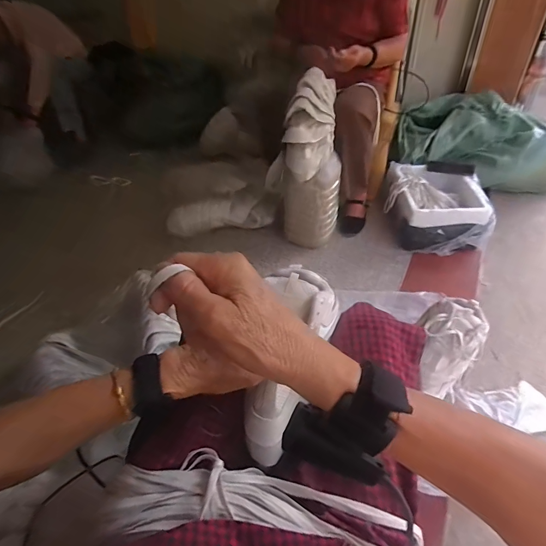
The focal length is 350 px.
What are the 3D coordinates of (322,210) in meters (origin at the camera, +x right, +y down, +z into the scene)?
(0.168, -0.211, 1.184)

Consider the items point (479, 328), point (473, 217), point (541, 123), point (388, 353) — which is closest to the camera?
point (388, 353)

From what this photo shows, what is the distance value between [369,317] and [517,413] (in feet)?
2.053

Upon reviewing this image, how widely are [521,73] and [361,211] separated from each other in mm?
1080

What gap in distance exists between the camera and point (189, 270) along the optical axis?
0.782 feet

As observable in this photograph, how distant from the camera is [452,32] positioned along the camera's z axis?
164.2 centimetres

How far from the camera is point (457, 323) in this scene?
756 mm

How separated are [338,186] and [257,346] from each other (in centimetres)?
106.8

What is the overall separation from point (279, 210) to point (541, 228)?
3.288 feet

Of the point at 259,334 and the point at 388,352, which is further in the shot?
the point at 388,352

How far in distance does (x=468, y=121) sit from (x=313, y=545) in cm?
158.3

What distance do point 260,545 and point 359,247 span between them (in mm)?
1101

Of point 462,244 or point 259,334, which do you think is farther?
point 462,244

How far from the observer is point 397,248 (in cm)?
127.0

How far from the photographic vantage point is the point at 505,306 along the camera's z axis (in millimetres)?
1060

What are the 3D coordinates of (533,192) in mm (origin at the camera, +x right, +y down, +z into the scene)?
(1077, -333, 1451)

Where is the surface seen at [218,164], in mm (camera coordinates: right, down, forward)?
(-217, -433, 1406)

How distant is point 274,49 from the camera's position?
1353 millimetres

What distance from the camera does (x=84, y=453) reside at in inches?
25.35

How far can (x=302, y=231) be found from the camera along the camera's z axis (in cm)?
126.1

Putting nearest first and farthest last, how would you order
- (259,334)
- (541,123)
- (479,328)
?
1. (259,334)
2. (479,328)
3. (541,123)

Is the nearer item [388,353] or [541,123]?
[388,353]

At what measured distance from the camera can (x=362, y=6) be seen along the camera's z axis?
1.177 metres
